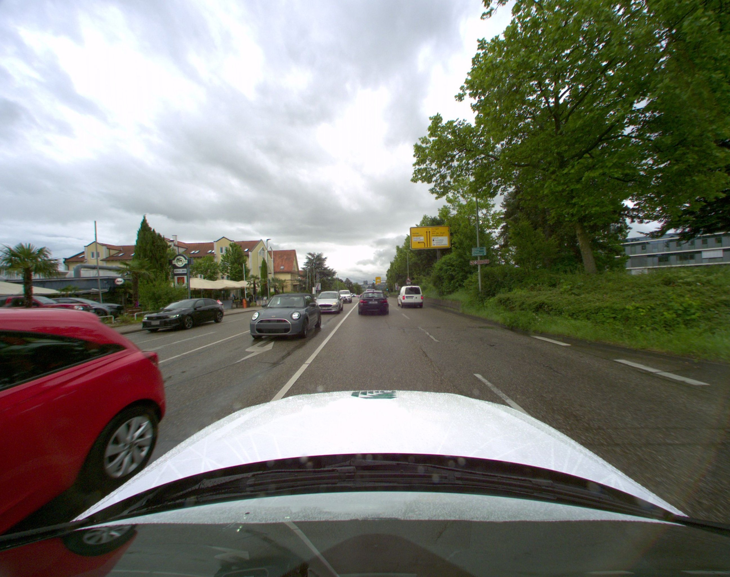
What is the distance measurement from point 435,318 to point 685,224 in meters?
16.3

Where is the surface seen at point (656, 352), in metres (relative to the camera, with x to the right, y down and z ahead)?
(6.03, 1.37, 5.76)

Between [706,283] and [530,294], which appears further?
[530,294]

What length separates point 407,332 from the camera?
9.15 metres

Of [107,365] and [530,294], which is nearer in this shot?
[107,365]

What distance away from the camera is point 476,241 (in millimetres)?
19742

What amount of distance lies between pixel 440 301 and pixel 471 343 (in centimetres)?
1602

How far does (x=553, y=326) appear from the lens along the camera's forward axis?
8.40 meters

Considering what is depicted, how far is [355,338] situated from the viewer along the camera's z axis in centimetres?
835

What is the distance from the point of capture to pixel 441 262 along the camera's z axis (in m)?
21.0

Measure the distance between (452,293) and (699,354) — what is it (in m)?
14.7

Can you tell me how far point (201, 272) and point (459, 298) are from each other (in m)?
49.5

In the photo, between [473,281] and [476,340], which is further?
[473,281]

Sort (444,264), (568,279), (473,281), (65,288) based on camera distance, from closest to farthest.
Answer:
(568,279), (473,281), (444,264), (65,288)

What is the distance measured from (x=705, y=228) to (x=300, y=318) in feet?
76.6

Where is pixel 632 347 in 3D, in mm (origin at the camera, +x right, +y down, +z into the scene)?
(5928, 1349, 6178)

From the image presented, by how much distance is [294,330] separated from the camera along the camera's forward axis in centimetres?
841

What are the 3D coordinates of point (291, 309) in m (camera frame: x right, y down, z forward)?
(-2.49, 0.72, 8.72)

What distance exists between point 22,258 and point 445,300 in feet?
74.5

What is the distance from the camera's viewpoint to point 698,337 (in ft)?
17.9

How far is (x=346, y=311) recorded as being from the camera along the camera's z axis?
18.2 metres

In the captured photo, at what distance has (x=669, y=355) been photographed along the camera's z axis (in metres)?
5.53

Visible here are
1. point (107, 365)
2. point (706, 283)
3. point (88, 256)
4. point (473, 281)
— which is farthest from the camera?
point (88, 256)
